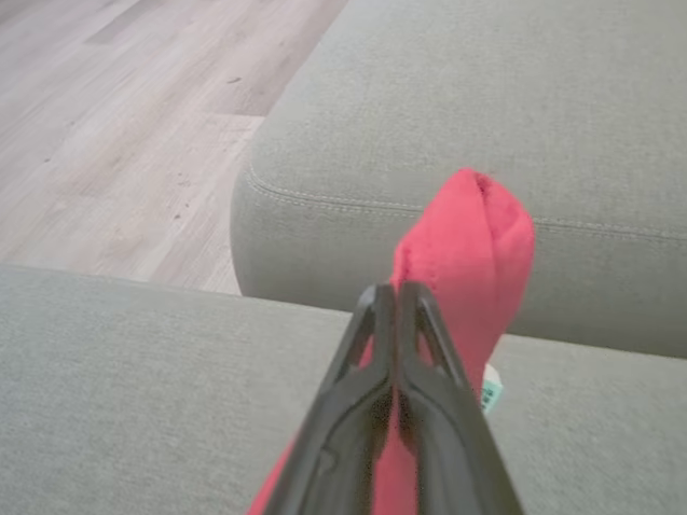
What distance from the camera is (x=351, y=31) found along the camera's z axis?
0.61 meters

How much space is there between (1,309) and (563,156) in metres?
0.42

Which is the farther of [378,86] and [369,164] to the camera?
[378,86]

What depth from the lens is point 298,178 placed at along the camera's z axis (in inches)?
18.63

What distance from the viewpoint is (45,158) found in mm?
1188

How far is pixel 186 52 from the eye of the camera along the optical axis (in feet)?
4.84

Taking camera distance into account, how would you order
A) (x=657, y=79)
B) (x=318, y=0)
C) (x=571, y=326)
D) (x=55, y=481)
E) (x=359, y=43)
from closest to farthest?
(x=55, y=481) → (x=571, y=326) → (x=657, y=79) → (x=359, y=43) → (x=318, y=0)

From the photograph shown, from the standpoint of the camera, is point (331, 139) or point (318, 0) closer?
point (331, 139)

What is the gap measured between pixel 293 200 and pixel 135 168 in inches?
30.00

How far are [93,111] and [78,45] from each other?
0.43 metres

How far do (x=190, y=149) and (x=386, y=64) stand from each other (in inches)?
27.57

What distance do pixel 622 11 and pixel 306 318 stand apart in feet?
1.59

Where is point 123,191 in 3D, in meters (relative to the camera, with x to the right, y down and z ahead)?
(-0.425, -0.129, 1.069)

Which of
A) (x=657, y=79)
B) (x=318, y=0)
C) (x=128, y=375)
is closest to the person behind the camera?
(x=128, y=375)

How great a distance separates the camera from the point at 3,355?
33.4 centimetres

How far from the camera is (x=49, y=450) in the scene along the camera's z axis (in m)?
0.28

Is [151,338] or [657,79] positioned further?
[657,79]

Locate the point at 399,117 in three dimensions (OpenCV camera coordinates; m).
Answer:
(0.051, -0.126, 0.475)

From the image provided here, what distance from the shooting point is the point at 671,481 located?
0.728ft

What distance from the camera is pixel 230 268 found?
0.87 meters

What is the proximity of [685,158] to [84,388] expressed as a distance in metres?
0.45

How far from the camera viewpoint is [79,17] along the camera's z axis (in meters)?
1.76

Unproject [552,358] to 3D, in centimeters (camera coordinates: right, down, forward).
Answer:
(11.7, 5.7, 28.8)
